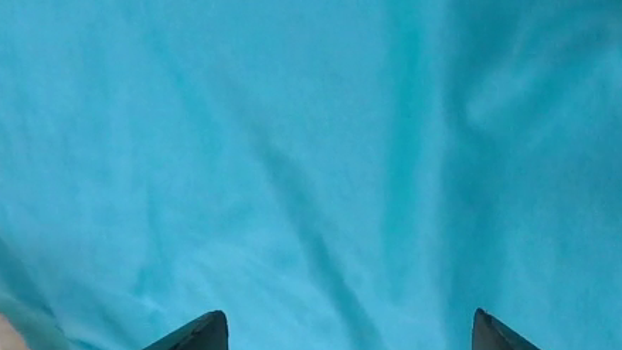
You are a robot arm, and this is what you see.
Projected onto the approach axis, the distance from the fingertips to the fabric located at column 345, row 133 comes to 0.109 metres.
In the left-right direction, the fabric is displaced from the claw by 0.005 metres left.
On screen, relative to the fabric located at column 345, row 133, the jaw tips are lower.
